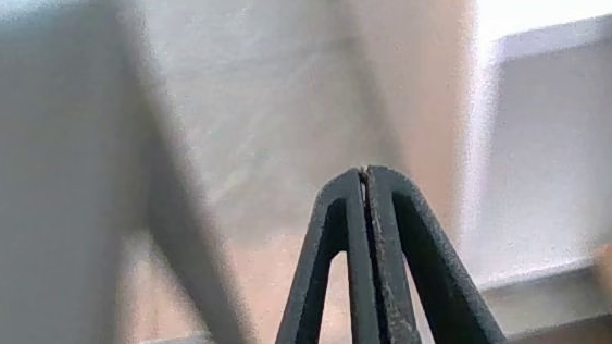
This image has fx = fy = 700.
Can you tell how far the spot at pixel (576, 221) is from the camera?
=> 76.3 centimetres
please estimate depth for the spot at pixel (122, 75)
=> 32.5 centimetres
Would you say the spot at pixel (467, 238) or the spot at pixel (267, 157) is farther from the camera?
=> the spot at pixel (267, 157)
